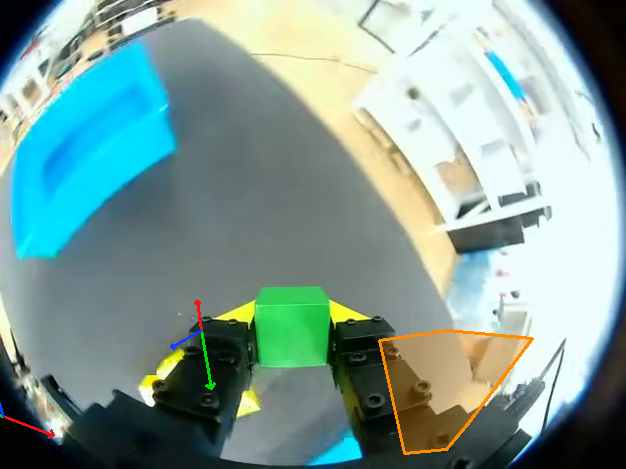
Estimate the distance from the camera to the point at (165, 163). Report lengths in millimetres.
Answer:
about 176 mm
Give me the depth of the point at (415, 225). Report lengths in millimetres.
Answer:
about 1191 mm
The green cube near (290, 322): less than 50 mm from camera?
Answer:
nope
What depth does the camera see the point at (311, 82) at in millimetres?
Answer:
about 1156 mm
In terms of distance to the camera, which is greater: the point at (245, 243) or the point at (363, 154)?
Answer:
the point at (363, 154)
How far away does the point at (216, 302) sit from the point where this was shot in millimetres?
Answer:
about 173 mm
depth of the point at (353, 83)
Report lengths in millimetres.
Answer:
about 1262 mm
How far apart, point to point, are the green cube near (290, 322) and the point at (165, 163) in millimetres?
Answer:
about 198 mm
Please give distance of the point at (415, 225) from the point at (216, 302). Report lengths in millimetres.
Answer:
about 1313 mm
